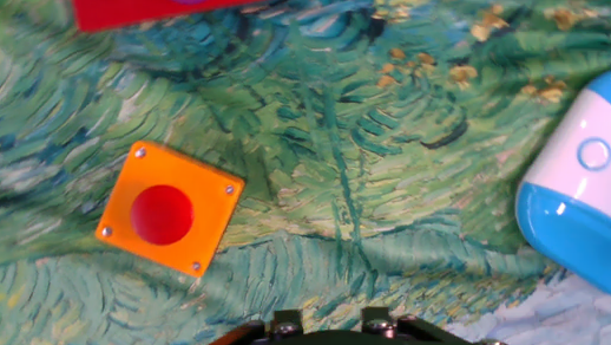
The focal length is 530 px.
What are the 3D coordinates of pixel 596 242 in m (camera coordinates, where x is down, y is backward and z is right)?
(0.056, -0.418, 0.234)

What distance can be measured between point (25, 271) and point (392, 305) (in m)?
0.298

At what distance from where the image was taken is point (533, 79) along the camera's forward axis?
0.432m

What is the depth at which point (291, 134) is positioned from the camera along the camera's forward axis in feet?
1.421

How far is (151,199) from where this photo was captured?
0.353m

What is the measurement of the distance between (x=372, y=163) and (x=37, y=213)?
26.8 cm

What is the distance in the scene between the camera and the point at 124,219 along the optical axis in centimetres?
37.5

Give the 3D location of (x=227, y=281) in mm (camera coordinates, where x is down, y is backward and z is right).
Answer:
(90, -440, -64)

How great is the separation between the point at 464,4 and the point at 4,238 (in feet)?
1.345

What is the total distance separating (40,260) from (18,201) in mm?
50

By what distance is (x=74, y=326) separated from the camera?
1.448 feet

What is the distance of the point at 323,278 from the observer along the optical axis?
443 mm

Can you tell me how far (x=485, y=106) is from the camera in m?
0.434

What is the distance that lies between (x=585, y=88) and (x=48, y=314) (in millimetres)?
470

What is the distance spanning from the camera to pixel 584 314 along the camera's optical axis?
0.450m

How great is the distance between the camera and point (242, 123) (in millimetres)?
429

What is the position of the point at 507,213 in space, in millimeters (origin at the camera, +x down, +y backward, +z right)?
(34, -441, 171)

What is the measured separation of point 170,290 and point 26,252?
0.378ft
